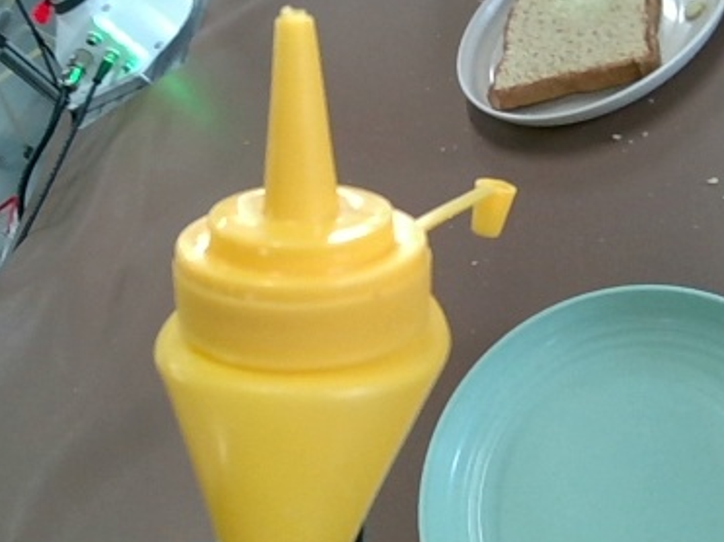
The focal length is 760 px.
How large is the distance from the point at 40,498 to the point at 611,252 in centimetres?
48.6

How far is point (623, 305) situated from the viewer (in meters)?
0.382

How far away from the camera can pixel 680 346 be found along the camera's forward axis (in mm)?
366

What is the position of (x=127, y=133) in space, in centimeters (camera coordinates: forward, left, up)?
(92.3, 28.6, 16.9)

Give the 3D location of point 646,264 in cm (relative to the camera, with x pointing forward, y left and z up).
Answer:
(41.4, -15.7, 0.4)

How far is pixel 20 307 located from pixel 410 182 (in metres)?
0.498

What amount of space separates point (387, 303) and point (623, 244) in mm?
362

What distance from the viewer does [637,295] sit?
0.377 m

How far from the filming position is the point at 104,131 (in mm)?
972

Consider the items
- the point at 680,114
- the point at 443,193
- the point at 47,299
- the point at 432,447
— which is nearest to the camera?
the point at 432,447

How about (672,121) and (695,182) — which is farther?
(672,121)

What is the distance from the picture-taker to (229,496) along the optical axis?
104mm

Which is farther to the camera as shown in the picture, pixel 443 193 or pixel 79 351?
pixel 79 351

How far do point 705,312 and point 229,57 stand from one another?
2.190 feet

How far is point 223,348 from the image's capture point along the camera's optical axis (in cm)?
9.8

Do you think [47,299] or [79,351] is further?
[47,299]

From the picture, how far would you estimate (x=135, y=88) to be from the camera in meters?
0.989

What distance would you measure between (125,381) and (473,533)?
1.198ft

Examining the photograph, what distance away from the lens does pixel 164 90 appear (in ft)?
3.056

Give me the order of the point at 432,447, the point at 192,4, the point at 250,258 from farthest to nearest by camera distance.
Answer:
the point at 192,4, the point at 432,447, the point at 250,258

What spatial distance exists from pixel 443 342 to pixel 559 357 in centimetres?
30.8

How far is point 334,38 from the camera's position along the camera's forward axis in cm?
75.8

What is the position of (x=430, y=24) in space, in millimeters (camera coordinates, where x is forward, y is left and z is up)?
(671, -61, 222)
